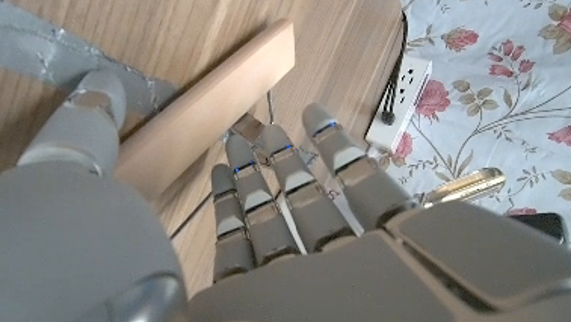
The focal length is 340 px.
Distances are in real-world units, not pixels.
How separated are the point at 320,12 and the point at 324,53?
0.041 meters

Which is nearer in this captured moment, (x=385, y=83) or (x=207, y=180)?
(x=207, y=180)

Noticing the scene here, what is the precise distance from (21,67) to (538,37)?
0.665 meters

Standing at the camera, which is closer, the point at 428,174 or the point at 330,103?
the point at 330,103

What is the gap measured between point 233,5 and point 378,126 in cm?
44.1

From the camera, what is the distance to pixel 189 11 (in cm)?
15.5

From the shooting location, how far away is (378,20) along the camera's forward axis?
414 millimetres

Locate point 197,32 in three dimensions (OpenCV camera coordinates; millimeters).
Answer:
(-45, -59, 165)

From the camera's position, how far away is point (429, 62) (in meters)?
0.575

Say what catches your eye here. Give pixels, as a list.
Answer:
- strip (207,103)

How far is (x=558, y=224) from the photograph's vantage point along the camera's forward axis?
0.762ft

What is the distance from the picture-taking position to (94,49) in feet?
0.391

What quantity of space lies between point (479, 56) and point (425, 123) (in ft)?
0.393

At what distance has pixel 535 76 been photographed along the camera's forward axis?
0.567m

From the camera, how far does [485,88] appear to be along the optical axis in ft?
1.951

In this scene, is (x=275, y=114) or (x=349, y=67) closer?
(x=275, y=114)

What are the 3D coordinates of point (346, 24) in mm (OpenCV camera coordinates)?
(54, -118, 335)

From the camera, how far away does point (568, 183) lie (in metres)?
0.541
